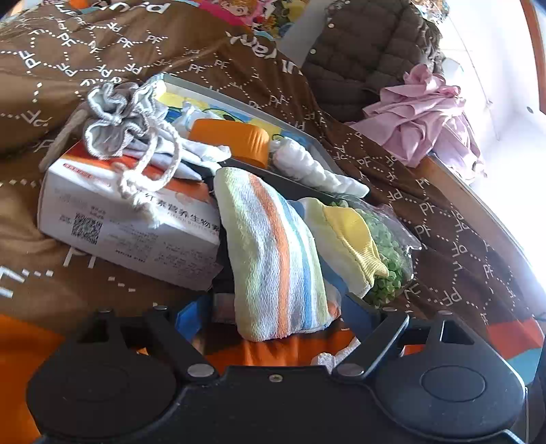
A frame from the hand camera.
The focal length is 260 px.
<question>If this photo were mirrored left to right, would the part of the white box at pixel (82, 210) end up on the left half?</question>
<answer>no</answer>
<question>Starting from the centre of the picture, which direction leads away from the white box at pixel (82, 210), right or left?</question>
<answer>right</answer>
